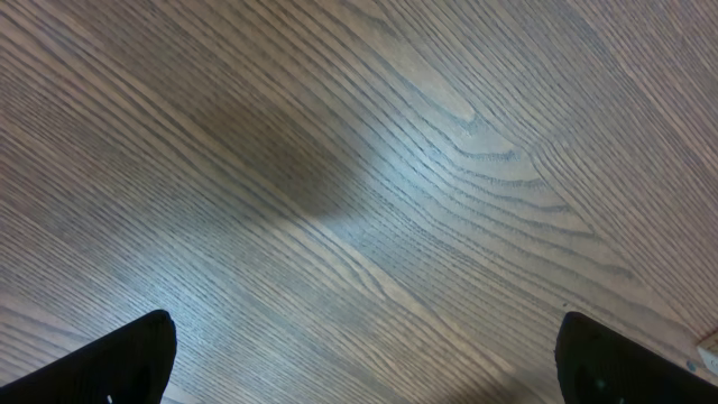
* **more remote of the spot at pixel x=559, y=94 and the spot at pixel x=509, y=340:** spot at pixel x=509, y=340
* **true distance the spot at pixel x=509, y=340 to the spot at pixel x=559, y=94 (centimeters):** 18.5
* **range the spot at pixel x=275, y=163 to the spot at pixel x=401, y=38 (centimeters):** 10.9
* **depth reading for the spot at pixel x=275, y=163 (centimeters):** 23.0
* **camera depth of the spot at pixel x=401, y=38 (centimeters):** 22.1
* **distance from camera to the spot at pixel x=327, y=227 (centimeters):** 24.3
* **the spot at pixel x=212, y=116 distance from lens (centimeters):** 21.8
